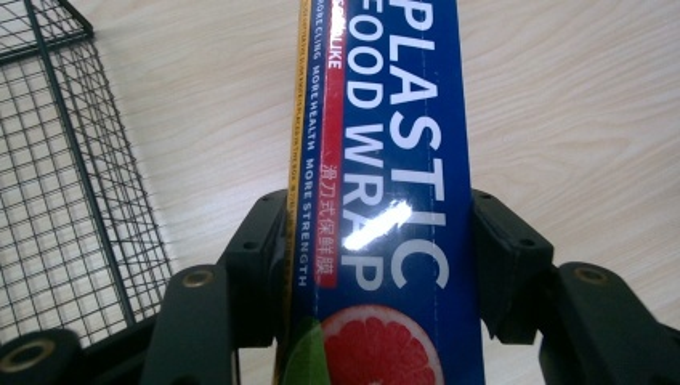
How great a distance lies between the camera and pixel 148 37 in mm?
271

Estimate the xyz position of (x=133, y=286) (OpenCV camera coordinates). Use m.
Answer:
(-0.146, 0.066, 0.245)

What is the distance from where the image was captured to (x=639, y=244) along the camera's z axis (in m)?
0.28

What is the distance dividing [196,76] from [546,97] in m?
0.29

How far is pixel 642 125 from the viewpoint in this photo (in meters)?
0.29

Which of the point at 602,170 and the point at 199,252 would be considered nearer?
the point at 199,252

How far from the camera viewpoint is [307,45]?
103 millimetres

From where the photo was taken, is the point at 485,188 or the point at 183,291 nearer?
the point at 183,291

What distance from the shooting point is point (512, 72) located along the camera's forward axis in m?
0.29

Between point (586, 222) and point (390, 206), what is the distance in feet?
0.89

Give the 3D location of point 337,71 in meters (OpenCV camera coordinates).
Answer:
(-0.001, -0.034, 0.096)

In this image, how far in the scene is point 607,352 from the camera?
0.05m

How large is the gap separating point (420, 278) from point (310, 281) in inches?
1.03

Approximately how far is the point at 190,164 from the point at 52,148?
0.10 metres

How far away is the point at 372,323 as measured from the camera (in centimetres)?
7.8

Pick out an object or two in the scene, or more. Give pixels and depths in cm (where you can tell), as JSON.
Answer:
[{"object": "pale wooden table", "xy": [579, 105], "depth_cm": 29.3}, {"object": "black wire basket", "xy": [64, 178]}, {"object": "blue plastic food wrap box", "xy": [393, 183], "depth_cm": 8.9}]

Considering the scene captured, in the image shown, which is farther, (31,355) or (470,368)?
(470,368)

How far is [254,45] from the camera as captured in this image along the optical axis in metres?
0.28
